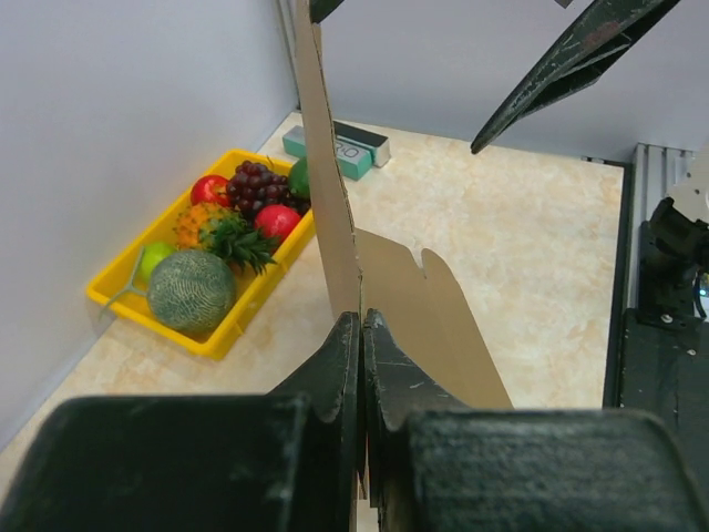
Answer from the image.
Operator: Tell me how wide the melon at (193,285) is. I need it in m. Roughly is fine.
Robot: 0.11m
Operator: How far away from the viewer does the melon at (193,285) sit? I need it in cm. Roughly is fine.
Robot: 57cm
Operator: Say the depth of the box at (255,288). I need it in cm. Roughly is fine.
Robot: 62cm
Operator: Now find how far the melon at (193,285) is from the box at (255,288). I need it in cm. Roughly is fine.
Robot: 9cm
